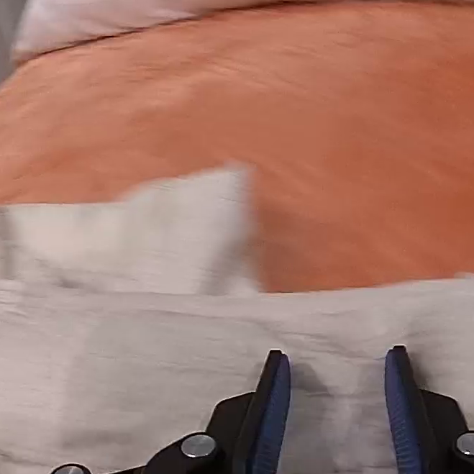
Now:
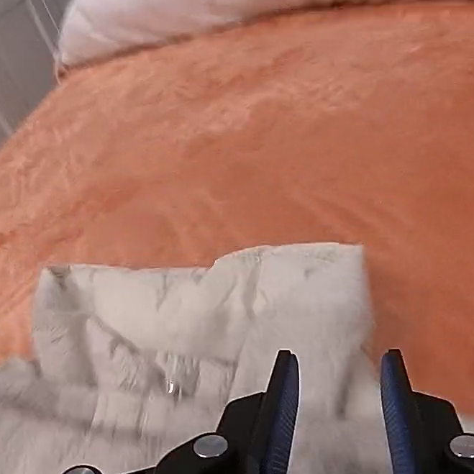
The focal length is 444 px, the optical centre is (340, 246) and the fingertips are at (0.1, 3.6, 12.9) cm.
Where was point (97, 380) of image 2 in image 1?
[19, 291]
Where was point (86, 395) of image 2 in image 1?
[9, 302]
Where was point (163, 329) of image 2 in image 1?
[81, 250]
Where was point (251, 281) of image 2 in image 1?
[155, 204]
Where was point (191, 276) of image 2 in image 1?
[108, 205]
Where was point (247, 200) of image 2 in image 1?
[177, 159]
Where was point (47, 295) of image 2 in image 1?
out of view
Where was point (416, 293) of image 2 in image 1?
[315, 228]
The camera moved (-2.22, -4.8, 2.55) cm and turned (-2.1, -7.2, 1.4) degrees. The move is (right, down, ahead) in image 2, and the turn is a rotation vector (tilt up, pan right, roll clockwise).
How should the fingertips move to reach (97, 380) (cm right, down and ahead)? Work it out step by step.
In image 1: (19, 291)
Lens distortion: too large to triangulate
Estimated depth ~ 21.6 cm
Right of the camera ~ -13.8 cm
Down from the camera ~ 7.6 cm
From the fingertips = (right, down, depth) - fingertips = (-13.8, 7.6, 21.6) - (0.1, 3.6, 12.9) = (-13.9, 4.0, 8.7) cm
Would closing now pinch that exact spot? no
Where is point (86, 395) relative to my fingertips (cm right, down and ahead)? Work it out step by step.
In image 1: (9, 302)
Lens distortion: too large to triangulate
Estimated depth ~ 20.5 cm
Right of the camera ~ -14.0 cm
Down from the camera ~ 8.2 cm
From the fingertips = (right, down, depth) - fingertips = (-14.0, 8.2, 20.5) - (0.1, 3.6, 12.9) = (-14.1, 4.6, 7.6) cm
Would closing now pinch that exact spot? no
